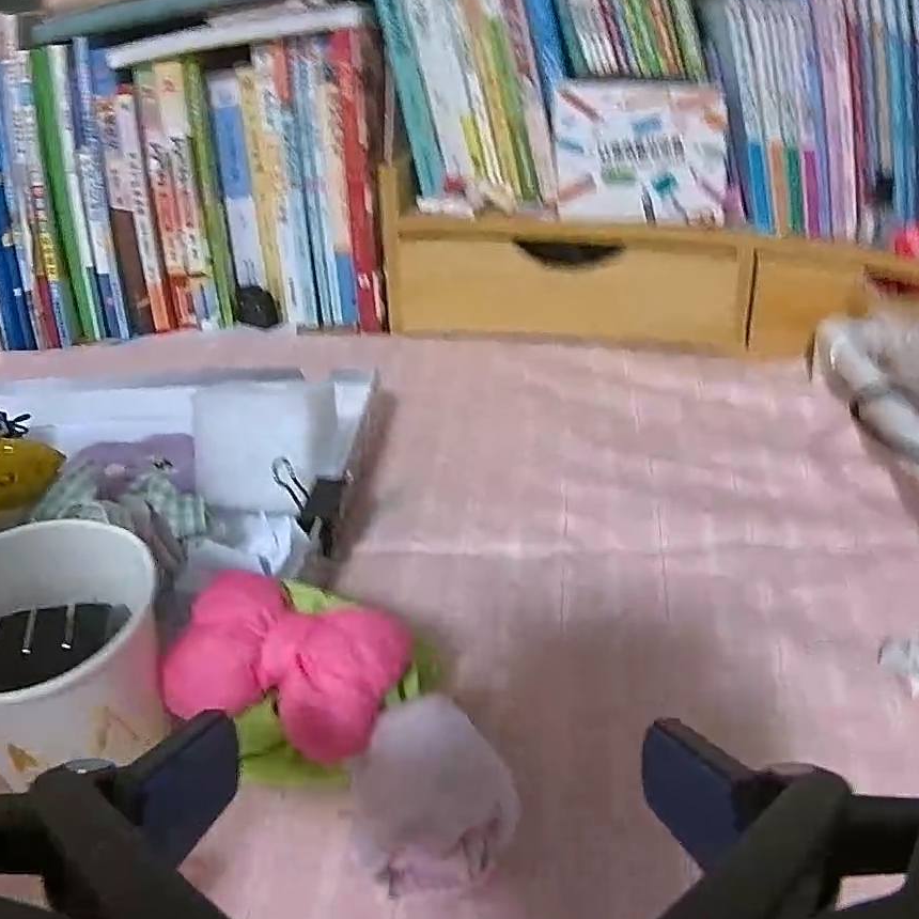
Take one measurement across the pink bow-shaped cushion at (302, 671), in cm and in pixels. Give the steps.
Physical size ≈ 5.8 cm
Opposite edges: (183, 632), (384, 698)
Size in pixels = √((384 − 183)² + (698 − 632)²) = 212 px
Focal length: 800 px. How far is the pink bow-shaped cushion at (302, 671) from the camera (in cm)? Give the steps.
Depth = focal length × physical size / size in pixels = 800 × 5.8 / 212 = 21.9 cm
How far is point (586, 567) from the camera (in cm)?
33.1
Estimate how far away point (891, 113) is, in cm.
43.1
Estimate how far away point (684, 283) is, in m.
0.49
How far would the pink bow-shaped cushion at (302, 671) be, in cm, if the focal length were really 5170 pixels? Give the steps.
Depth = focal length × physical size / size in pixels = 5170 × 5.8 / 212 = 141.4 cm
